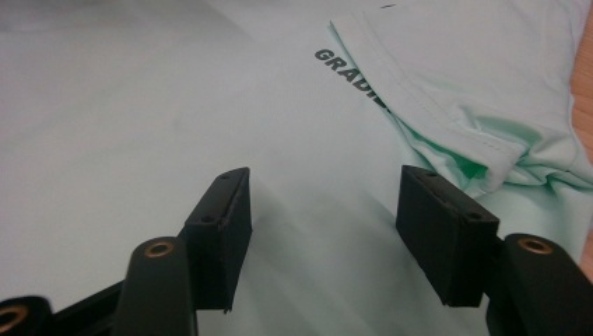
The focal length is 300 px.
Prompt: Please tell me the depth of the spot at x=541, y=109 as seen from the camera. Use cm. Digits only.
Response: 13.2

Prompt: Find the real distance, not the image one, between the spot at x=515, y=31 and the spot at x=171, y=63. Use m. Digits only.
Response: 0.184

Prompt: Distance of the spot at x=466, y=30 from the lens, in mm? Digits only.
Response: 164

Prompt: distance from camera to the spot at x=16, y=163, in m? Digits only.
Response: 0.126

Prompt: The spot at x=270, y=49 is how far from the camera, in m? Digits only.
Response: 0.159

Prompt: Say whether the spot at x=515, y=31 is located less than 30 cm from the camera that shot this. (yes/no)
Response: yes

